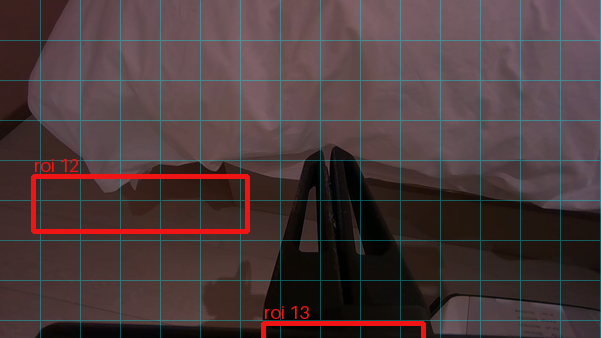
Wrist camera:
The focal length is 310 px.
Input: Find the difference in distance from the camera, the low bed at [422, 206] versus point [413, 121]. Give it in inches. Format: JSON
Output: {"estimate_in": 12.6}
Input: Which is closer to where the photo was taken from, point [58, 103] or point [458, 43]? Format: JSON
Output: {"estimate": "point [458, 43]"}
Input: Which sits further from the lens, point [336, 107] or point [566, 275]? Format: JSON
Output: {"estimate": "point [566, 275]"}
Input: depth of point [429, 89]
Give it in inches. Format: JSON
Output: {"estimate_in": 14.2}
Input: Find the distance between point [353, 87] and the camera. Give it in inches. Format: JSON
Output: {"estimate_in": 14.6}
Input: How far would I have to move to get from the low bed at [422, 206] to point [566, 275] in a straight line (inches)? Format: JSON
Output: {"estimate_in": 17.2}
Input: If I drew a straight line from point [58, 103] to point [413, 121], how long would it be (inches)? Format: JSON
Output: {"estimate_in": 20.3}
